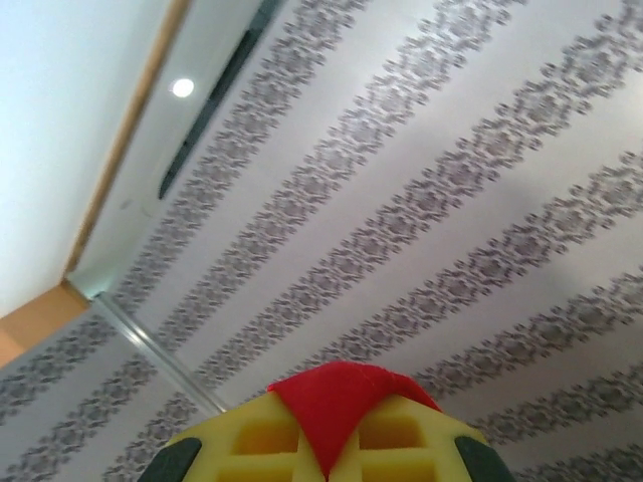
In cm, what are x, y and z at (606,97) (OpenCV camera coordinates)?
(30.8, -16.0, 42.4)

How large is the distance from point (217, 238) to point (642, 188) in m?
0.642

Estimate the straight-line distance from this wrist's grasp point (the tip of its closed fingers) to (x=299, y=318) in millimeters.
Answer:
677

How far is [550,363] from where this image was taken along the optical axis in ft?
1.964

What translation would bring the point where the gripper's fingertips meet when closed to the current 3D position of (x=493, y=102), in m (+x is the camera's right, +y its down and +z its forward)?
(0.205, -0.206, 0.376)

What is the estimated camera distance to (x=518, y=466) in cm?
71.6

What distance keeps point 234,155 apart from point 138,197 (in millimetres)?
3168

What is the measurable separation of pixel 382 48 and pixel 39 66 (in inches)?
70.78

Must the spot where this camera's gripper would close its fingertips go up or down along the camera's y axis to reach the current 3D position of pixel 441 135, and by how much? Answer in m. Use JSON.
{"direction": "up", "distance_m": 0.178}

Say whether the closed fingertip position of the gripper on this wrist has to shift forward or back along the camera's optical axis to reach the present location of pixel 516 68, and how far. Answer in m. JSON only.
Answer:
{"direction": "forward", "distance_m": 0.351}

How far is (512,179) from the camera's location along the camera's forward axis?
50.0cm

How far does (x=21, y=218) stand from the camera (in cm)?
233.9

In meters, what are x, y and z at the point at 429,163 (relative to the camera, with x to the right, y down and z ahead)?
(0.145, -0.111, 0.533)

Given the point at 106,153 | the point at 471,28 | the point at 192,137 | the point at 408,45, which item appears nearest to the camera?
the point at 471,28

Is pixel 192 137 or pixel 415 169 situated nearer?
pixel 415 169

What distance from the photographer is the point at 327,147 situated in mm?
581

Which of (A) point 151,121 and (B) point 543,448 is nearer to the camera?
(B) point 543,448

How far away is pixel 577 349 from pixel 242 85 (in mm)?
628

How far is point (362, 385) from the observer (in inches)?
3.16

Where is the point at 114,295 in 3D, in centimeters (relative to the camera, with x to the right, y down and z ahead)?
(-50.1, 12.2, 94.6)

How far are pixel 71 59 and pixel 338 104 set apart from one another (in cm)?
179.3

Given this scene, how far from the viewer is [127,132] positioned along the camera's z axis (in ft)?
8.381

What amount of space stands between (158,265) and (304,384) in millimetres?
836

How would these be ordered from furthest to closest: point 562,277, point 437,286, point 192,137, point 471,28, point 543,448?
point 192,137, point 543,448, point 437,286, point 562,277, point 471,28

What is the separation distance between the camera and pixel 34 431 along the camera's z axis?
2.450 feet

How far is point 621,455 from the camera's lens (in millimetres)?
621
